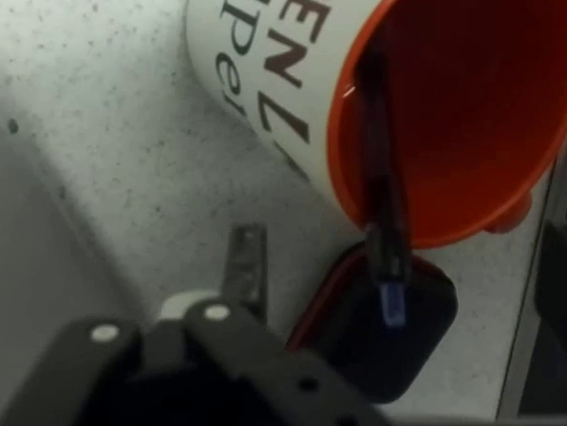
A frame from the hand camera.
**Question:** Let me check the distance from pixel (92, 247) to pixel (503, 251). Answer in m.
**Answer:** 0.217

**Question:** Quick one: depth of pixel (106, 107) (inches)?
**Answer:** 9.1

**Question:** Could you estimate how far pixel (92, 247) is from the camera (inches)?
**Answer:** 10.0

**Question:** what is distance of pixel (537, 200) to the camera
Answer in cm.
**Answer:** 36.2

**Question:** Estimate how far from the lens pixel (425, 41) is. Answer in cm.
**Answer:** 22.5

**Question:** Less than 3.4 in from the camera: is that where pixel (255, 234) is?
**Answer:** no

